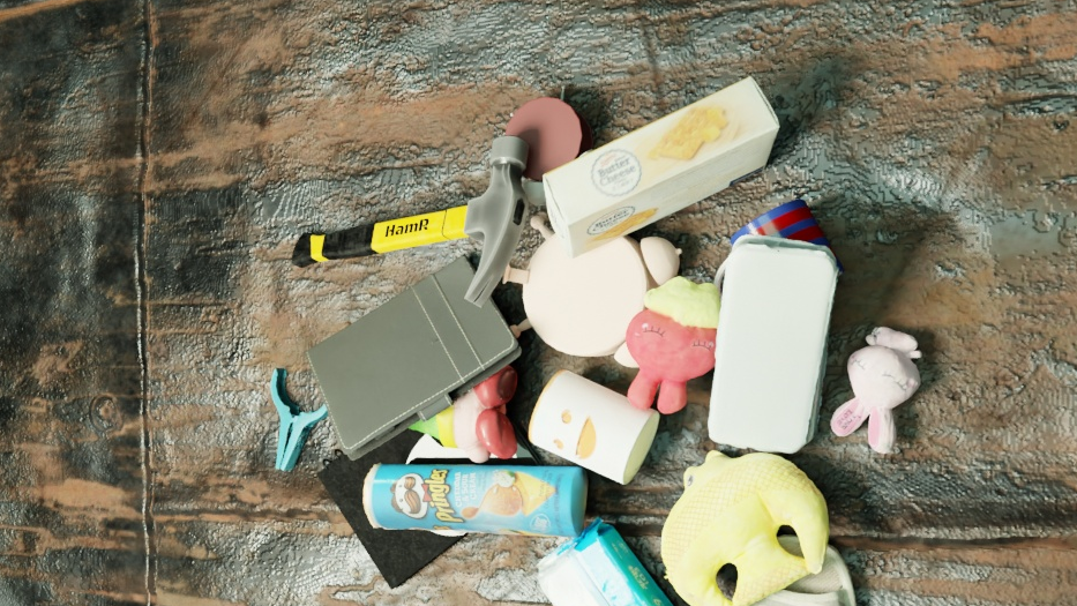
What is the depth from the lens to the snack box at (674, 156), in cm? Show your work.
Opposite edges: (549, 221), (775, 114)
True span across the line of sight ≈ 23.1 cm
Span in the image = √((775 − 549)² + (221 − 114)²) = 250 px
Focal length ≈ 1060 px
Depth = focal length × true span / span in the image = 1060 × 23.1 / 250 = 97.9 cm
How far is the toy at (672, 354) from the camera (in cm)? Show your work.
Opposite edges: (678, 276), (665, 414)
True span across the line of sight ≈ 13.1 cm
Span in the image = √((678 − 665)² + (414 − 276)²) = 139 px
Depth = focal length × true span / span in the image = 1060 × 13.1 / 139 = 99.9 cm
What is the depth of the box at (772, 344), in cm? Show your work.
Opposite edges: (783, 238), (753, 450)
True span across the line of sight ≈ 19.4 cm
Span in the image = √((783 − 753)² + (450 − 238)²) = 214 px
Depth = focal length × true span / span in the image = 1060 × 19.4 / 214 = 96.1 cm
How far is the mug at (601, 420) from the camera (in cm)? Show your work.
Opposite edges: (537, 400), (649, 450)
True span across the line of sight ≈ 12.2 cm
Span in the image = √((649 − 537)² + (450 − 400)²) = 123 px
Depth = focal length × true span / span in the image = 1060 × 12.2 / 123 = 105.1 cm
